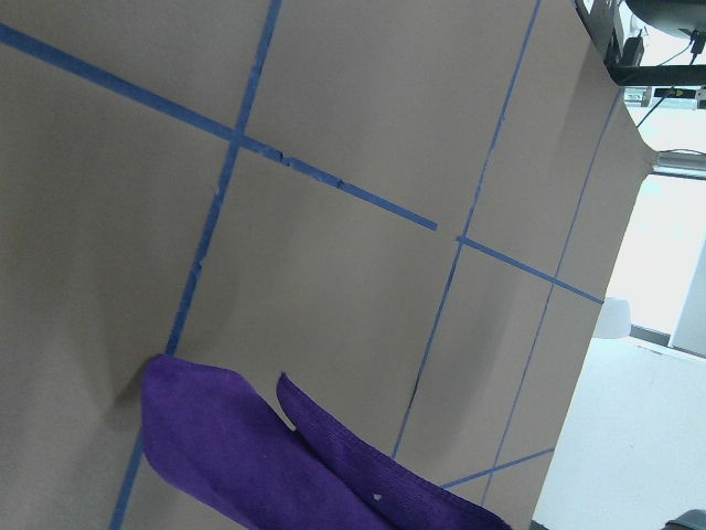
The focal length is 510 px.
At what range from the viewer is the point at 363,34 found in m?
0.483

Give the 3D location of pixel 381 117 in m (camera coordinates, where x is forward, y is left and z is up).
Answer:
(0.530, -0.028, 0.155)

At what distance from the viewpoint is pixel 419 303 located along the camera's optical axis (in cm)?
67.5

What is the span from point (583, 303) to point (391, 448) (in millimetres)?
722

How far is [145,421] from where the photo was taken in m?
0.398

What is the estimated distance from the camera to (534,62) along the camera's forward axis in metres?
0.746

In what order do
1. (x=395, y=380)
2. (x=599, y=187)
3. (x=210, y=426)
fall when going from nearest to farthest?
(x=210, y=426), (x=395, y=380), (x=599, y=187)

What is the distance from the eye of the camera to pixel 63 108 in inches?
12.39

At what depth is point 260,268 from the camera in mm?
461

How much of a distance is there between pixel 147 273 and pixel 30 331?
0.084 metres

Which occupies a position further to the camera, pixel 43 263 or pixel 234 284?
pixel 234 284

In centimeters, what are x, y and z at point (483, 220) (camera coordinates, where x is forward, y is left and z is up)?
(74.8, -19.0, 7.0)

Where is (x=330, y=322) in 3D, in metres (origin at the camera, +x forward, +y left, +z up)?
(0.551, 0.025, -0.059)

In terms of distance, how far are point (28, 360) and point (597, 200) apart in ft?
3.570

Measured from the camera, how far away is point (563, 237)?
3.311 feet

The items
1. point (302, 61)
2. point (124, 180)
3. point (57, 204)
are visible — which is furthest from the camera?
point (302, 61)

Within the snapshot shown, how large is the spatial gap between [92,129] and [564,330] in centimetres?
107.5

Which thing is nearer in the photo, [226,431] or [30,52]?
[30,52]

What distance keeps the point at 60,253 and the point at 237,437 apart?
7.48 inches

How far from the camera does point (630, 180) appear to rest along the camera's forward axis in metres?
1.257

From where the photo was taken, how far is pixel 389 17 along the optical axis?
1.652ft

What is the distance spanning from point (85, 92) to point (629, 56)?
4.192 feet

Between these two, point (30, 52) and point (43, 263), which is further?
point (43, 263)
